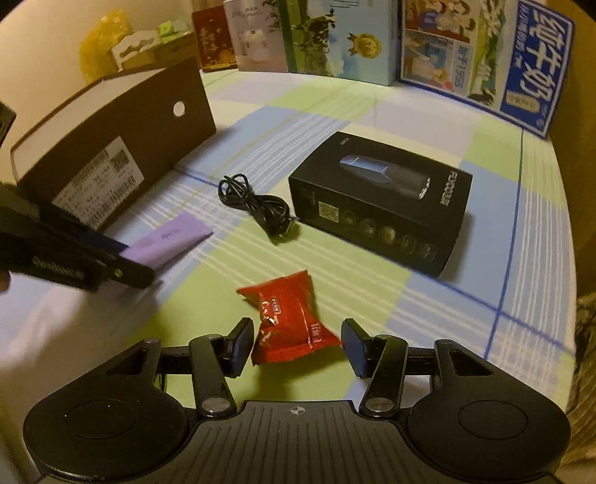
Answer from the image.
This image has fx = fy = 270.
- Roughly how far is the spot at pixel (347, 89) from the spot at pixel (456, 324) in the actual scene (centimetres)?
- About 39.3 centimetres, straight-line.
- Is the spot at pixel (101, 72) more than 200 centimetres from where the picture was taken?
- Nope.
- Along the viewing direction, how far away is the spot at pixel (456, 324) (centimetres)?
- The spot at pixel (456, 324) sits about 16.4 centimetres away.
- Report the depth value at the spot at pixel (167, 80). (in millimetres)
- Close to 241 millimetres.
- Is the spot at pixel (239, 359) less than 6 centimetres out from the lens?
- Nope.
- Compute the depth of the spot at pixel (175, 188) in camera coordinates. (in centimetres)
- 28.5 centimetres or so.
